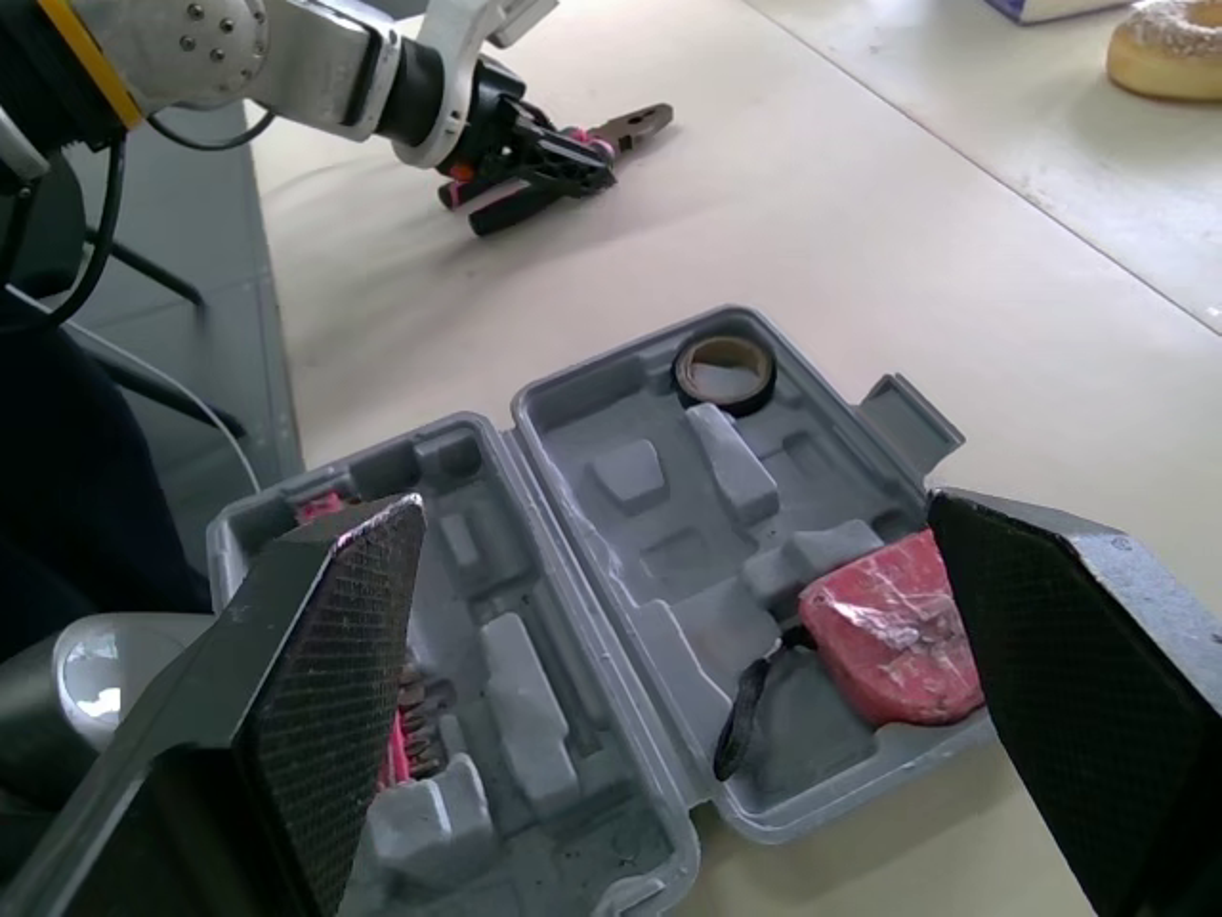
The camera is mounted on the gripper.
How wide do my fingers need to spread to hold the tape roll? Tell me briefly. 4.3 centimeters, roughly.
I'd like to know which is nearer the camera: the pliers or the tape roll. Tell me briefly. It's the tape roll.
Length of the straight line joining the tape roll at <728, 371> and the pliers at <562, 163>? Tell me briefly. 17.5 centimeters or so.
